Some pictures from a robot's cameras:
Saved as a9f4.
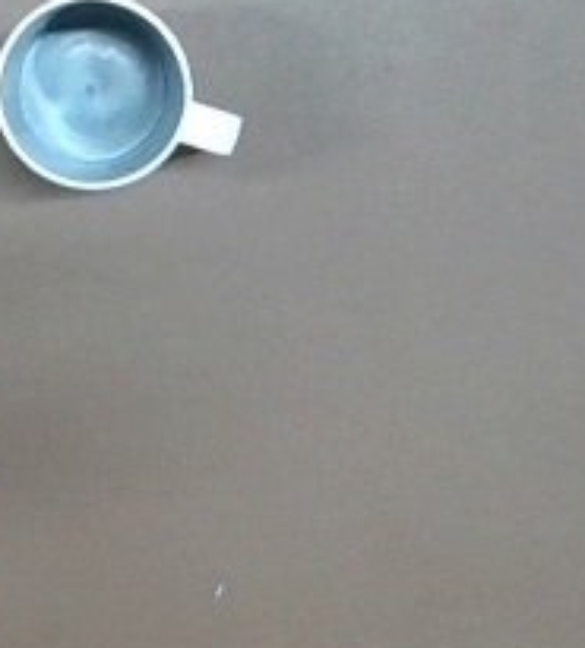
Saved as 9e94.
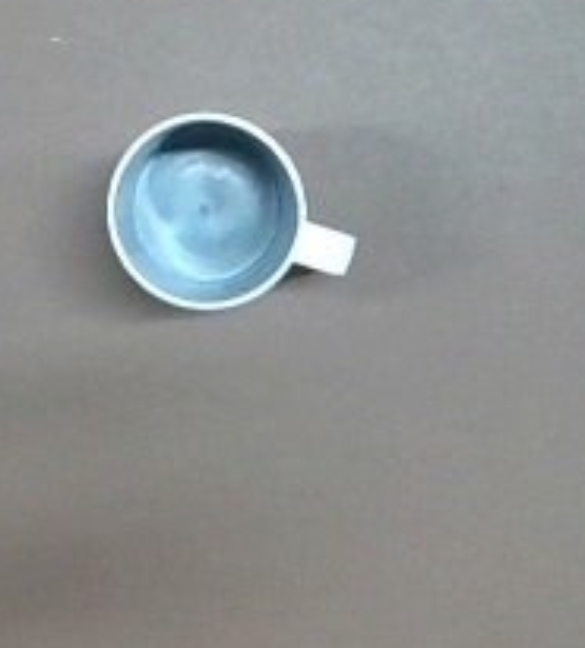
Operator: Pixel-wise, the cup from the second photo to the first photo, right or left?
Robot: left
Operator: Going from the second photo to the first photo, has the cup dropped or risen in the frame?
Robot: risen
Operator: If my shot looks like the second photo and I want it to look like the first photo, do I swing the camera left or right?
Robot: right
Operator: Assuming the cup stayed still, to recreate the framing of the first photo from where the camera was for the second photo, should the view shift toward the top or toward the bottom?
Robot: toward the bottom
